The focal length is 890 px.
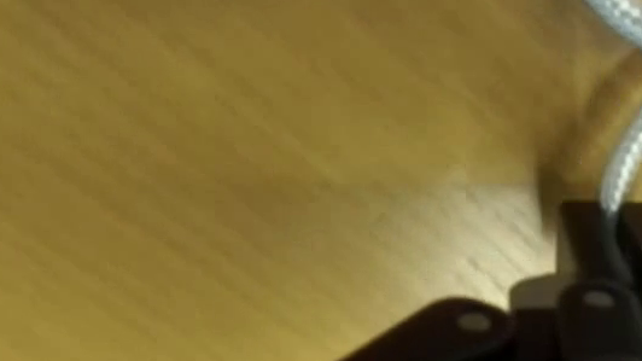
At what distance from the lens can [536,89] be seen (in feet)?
0.543

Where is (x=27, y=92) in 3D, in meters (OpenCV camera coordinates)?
(-0.056, -0.017, 0.180)

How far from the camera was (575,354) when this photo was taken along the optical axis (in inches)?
4.25

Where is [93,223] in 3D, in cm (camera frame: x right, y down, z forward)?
(-4.6, 0.9, 19.0)

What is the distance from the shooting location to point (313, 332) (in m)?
0.195

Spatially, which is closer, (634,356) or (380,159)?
(634,356)

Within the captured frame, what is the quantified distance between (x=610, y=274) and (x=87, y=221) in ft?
0.354

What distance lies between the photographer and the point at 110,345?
0.202 metres

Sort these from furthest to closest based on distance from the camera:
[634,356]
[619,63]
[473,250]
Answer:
[473,250]
[619,63]
[634,356]

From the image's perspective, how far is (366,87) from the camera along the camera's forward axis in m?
0.170

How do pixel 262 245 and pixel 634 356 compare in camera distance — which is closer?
pixel 634 356

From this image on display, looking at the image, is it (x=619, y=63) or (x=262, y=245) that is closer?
(x=619, y=63)

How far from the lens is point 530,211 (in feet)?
0.578

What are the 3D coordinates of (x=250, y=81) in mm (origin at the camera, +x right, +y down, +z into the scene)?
(-13, -19, 173)

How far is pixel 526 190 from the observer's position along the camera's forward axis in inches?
6.87

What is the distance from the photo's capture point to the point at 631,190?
0.171 meters

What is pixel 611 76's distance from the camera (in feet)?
0.533

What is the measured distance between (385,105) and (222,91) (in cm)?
3.1

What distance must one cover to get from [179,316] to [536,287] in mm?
80

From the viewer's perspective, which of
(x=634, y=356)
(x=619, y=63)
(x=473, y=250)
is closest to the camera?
(x=634, y=356)

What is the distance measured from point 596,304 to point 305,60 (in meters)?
0.075

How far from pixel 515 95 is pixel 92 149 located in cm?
8.4

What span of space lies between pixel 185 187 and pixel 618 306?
0.310ft
